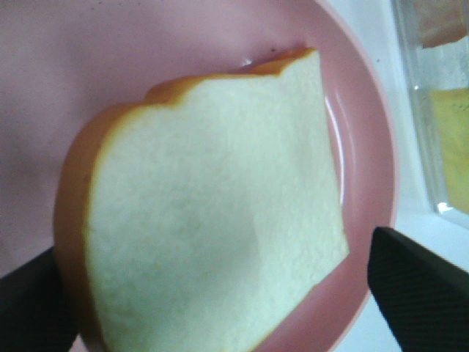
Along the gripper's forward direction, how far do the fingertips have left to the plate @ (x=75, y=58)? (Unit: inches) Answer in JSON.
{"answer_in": 1.9}

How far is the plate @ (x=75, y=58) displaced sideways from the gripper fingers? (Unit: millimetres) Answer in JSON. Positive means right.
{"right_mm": -61}

